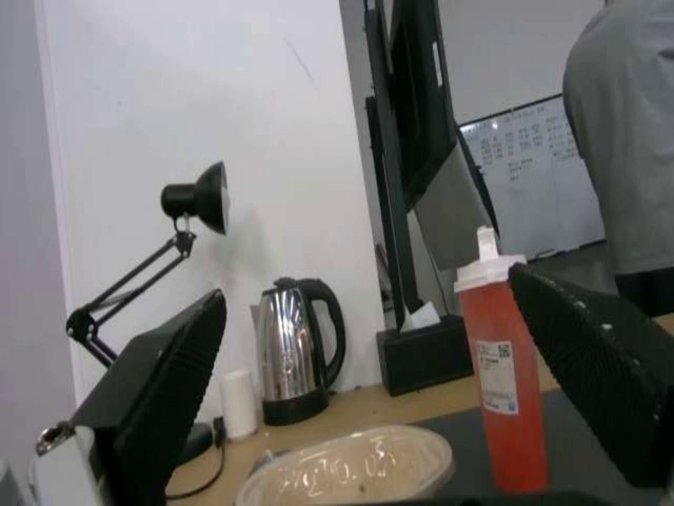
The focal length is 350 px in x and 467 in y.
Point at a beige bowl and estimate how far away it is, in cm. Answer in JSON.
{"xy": [394, 462], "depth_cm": 38.3}
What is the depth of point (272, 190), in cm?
91.5
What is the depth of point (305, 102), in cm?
91.4
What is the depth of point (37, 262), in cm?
88.5
